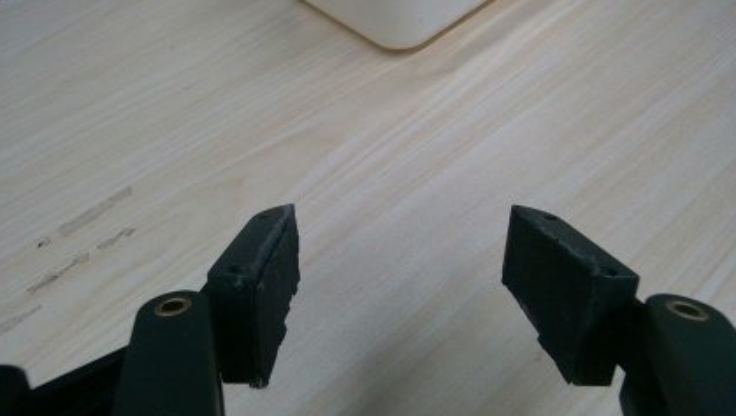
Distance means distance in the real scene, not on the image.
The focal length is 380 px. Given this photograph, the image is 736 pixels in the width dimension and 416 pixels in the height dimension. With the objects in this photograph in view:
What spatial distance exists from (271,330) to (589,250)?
0.219ft

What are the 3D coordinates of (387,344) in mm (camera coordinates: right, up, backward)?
(7, -52, -145)

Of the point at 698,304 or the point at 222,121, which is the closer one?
the point at 698,304

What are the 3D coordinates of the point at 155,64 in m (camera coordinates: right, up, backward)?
(-0.147, 0.100, -0.262)

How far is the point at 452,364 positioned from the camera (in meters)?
0.139

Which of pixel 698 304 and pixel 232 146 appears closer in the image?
pixel 698 304

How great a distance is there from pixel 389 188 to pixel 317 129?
5.8cm

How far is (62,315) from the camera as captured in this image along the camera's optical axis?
0.554ft

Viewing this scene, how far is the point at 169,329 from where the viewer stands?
6.3 cm

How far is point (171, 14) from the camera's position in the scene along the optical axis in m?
0.294

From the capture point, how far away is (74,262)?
18.3 centimetres

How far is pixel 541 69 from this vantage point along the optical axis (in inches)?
8.36

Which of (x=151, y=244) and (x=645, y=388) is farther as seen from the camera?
(x=151, y=244)

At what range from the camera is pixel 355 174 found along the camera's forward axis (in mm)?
190

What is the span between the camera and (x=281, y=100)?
22.5 centimetres

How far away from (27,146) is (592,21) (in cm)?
35.3

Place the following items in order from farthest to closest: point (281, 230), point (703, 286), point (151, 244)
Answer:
point (151, 244)
point (703, 286)
point (281, 230)

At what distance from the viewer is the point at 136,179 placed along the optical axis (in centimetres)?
20.7

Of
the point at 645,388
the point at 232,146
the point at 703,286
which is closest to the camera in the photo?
the point at 645,388

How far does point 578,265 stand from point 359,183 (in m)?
0.125

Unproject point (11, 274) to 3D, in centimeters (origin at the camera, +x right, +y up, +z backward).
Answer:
(-17.3, -3.2, -18.4)

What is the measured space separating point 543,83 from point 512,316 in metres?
0.132

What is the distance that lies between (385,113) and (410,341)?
0.398 feet
